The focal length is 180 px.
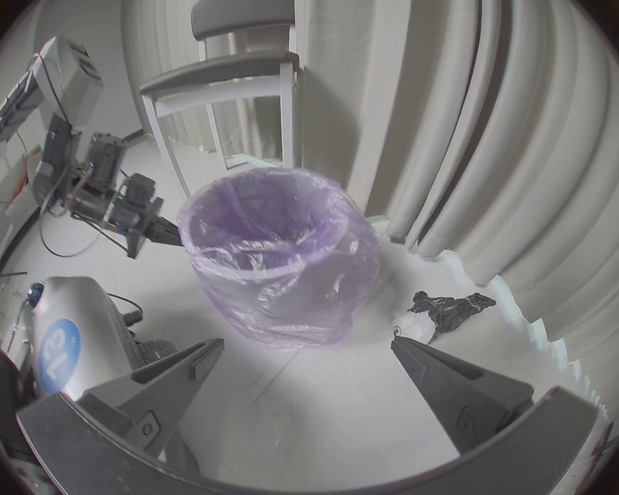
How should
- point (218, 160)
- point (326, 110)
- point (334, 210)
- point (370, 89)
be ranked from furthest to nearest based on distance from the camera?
point (218, 160), point (326, 110), point (370, 89), point (334, 210)

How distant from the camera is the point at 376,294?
16.45 inches

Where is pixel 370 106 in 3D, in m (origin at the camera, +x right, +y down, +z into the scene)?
(0.148, -0.340, 0.358)

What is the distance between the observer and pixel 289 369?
30.2 cm

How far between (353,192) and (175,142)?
5.133 ft

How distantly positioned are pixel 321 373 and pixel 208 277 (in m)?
0.277

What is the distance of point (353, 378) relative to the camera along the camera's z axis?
29.4 cm

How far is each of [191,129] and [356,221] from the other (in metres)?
1.285

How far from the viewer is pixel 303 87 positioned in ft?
1.226

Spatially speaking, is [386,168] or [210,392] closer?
[210,392]

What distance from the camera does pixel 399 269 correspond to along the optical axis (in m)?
0.465

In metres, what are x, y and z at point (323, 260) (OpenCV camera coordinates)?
(0.014, 0.012, 0.173)

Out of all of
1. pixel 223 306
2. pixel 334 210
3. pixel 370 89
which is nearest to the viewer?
pixel 223 306

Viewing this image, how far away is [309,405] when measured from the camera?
0.258 meters

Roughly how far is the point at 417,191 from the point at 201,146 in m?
1.250

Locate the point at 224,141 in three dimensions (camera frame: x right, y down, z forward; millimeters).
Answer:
(-429, -542, 791)

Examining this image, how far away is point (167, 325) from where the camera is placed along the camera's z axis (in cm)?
32.3

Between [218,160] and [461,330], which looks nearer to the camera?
[461,330]

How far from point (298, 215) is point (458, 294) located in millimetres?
486

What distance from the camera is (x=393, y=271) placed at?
1.508 feet

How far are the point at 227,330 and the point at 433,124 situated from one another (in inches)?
23.34

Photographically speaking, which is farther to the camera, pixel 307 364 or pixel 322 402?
pixel 307 364

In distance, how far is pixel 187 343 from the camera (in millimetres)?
305
